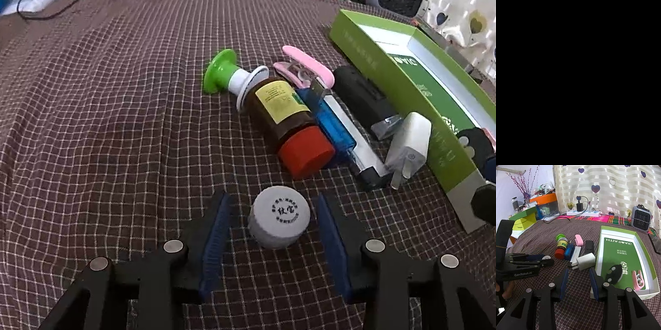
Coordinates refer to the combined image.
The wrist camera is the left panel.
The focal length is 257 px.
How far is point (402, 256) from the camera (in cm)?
6.8
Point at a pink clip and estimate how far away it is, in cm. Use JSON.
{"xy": [305, 62], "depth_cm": 18.7}
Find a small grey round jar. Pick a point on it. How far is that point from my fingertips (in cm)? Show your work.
Where the fingertips would meet: pixel (270, 197), depth ≈ 13.1 cm
Small grey round jar: pixel (279, 215), depth ≈ 10.9 cm
Forward = object depth - fingertip depth = 10.9 - 13.1 = -2.2 cm
Right of the fingertips ≈ 0.4 cm
Down from the fingertips ≈ 0.3 cm
Distance = √(forward² + right² + down²) = √((-2.2)² + 0.4² + 0.3²) = 2.3 cm
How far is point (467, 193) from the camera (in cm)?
13.7
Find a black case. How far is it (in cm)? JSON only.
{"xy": [360, 95], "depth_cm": 18.5}
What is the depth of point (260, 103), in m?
0.144
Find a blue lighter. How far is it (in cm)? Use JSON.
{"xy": [328, 123], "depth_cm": 15.3}
